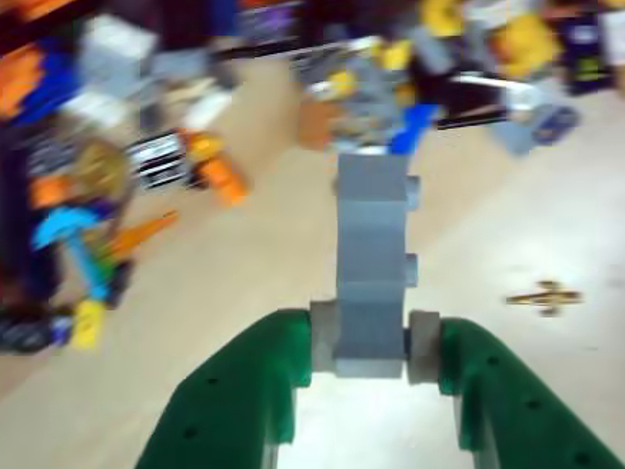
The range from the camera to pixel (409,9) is 18.6 centimeters.
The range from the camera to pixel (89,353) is 22.8 centimeters.
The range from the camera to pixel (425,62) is 19.4 centimeters.
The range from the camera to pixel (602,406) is 23.8 centimeters.
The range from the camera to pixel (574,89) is 20.4 centimeters.
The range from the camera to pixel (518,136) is 21.1 centimeters.
